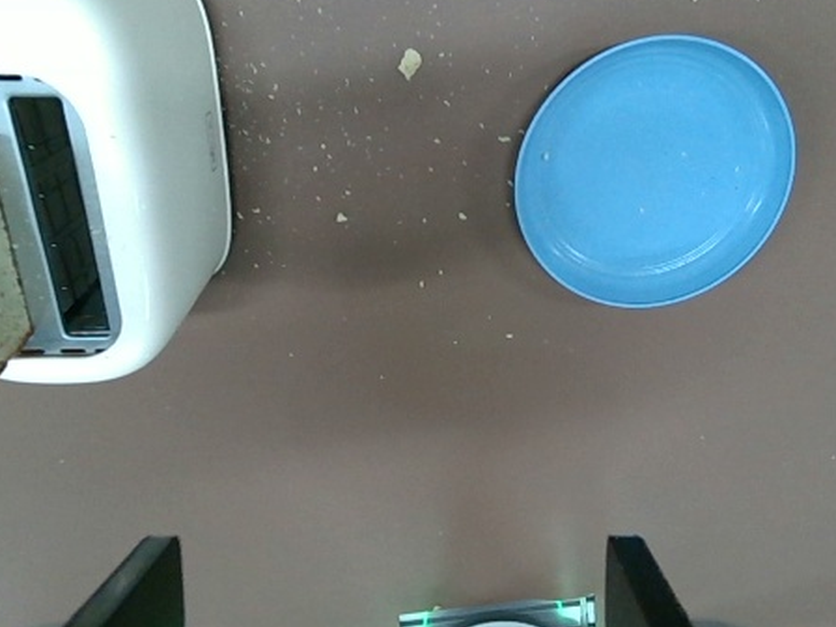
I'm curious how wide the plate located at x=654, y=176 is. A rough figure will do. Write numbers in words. Eight inches.
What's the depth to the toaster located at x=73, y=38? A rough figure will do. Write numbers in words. Thirteen inches.
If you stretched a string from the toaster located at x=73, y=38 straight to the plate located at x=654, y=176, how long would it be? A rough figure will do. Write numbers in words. Fifteen inches.
